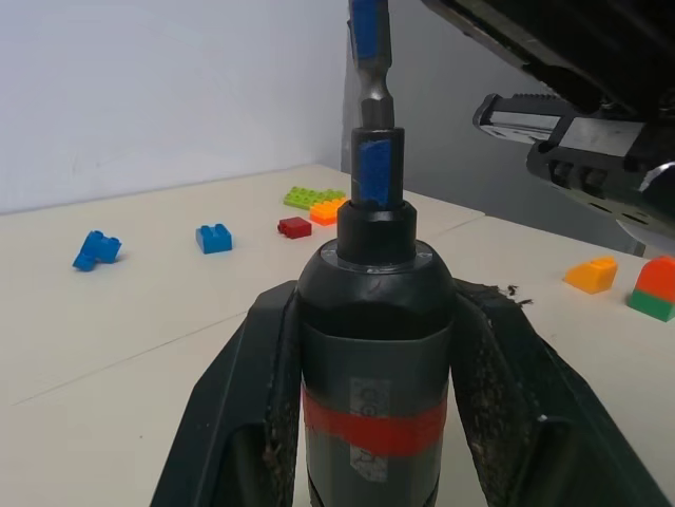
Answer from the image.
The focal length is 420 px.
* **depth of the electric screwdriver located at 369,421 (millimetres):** 82
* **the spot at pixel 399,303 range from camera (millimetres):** 75
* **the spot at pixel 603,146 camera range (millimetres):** 79
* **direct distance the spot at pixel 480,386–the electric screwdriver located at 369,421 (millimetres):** 23
